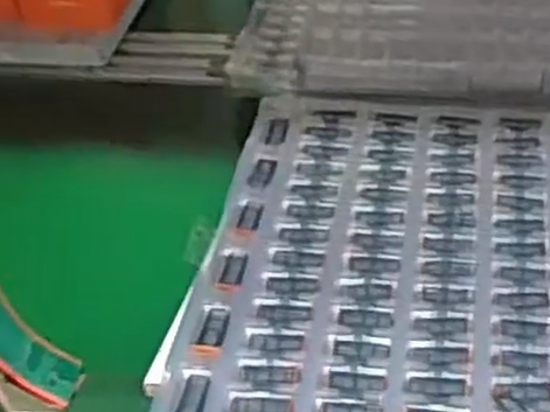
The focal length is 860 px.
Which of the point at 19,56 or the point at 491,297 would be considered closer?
the point at 491,297

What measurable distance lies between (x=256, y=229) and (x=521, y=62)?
1.104ft

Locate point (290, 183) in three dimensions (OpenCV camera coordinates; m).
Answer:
(0.014, -0.018, 0.721)

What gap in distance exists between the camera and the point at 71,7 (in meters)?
1.020

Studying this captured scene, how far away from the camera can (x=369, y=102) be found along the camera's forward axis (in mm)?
807

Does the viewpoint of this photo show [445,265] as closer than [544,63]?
Yes

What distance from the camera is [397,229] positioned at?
666mm

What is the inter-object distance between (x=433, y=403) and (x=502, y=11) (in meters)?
0.517

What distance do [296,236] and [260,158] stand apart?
0.104m

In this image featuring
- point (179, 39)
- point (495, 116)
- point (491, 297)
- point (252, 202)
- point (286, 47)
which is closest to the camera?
point (491, 297)

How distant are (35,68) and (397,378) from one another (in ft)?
1.984

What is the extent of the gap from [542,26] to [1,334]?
1.948ft

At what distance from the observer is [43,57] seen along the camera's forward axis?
985mm

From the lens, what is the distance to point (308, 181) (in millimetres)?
721

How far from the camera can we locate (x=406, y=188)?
0.706 meters

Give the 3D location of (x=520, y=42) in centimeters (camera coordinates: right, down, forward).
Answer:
(24.6, -16.5, 85.6)

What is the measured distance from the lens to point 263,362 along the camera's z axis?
57.4 centimetres

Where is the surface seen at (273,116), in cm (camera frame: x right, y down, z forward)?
(0.1, -8.0, 80.0)

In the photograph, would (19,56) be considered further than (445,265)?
Yes

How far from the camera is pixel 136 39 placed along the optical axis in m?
1.050

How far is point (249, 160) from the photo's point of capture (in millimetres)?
748

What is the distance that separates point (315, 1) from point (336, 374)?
513 mm

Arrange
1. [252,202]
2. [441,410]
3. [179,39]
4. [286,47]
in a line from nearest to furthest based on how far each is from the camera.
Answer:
[441,410], [252,202], [286,47], [179,39]
